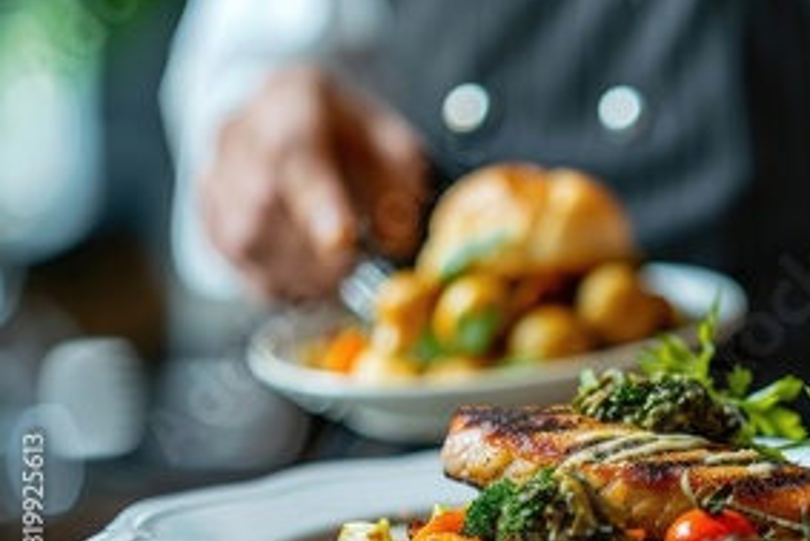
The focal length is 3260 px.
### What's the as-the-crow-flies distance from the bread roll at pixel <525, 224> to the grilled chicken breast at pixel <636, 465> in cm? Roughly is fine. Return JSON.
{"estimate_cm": 30}

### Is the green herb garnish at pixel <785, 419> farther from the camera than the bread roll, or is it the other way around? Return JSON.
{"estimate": "bread roll"}

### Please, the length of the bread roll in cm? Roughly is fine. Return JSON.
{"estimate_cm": 7}

